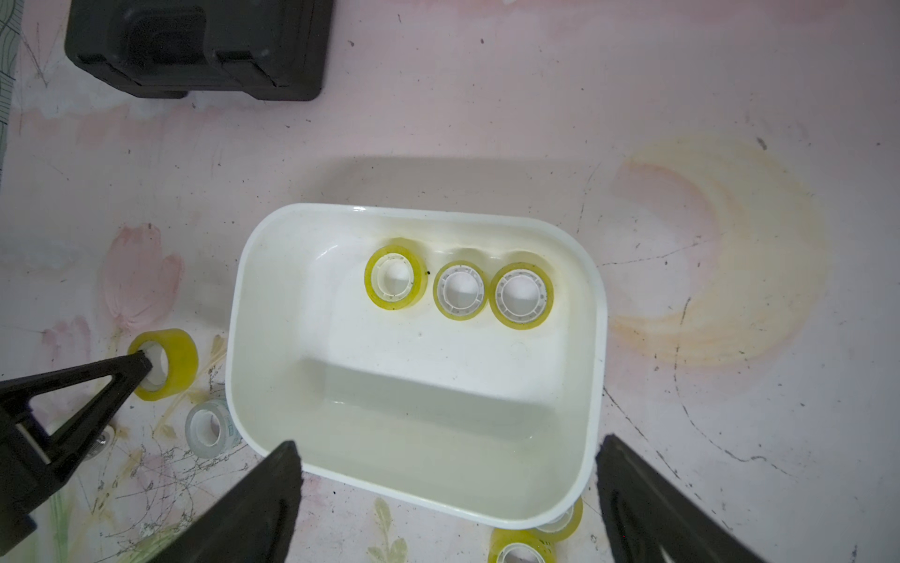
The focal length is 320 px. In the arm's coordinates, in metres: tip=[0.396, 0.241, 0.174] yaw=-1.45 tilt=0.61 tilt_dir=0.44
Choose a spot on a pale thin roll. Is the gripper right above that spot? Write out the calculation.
Pale thin roll: pixel (441, 297)
Spot straight below the gripper: (489, 369)
Gap right in the picture ~ -0.036 m
Gap up in the picture ~ 0.052 m
Picture right, in the arm's axes = (cos(yaw), sin(yaw)) = (cos(-1.45), sin(-1.45)) = (0.121, -0.993)
Picture up, in the arm's axes = (-sin(yaw), cos(yaw)) = (0.993, 0.121)
Move = gap right * picture right + gap up * picture up = -0.036 * (0.121, -0.993) + 0.052 * (0.993, 0.121) = (0.047, 0.042) m
Goal = tip + move = (0.396, 0.241) + (0.047, 0.042) = (0.443, 0.283) m
Distance to move = sqrt(0.047**2 + 0.042**2) = 0.063 m
Lined up (within 0.02 m)? 0.063 >= 0.02, so no
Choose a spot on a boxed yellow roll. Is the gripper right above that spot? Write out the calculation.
Boxed yellow roll: pixel (395, 306)
Spot straight below the gripper: (489, 369)
Gap right in the picture ~ -0.070 m
Gap up in the picture ~ 0.045 m
Picture right, in the arm's axes = (cos(yaw), sin(yaw)) = (cos(-1.45), sin(-1.45)) = (0.121, -0.993)
Picture up, in the arm's axes = (-sin(yaw), cos(yaw)) = (0.993, 0.121)
Move = gap right * picture right + gap up * picture up = -0.070 * (0.121, -0.993) + 0.045 * (0.993, 0.121) = (0.036, 0.075) m
Goal = tip + move = (0.396, 0.241) + (0.036, 0.075) = (0.432, 0.316) m
Distance to move = sqrt(0.036**2 + 0.075**2) = 0.083 m
Lined up (within 0.02 m)? 0.083 >= 0.02, so no
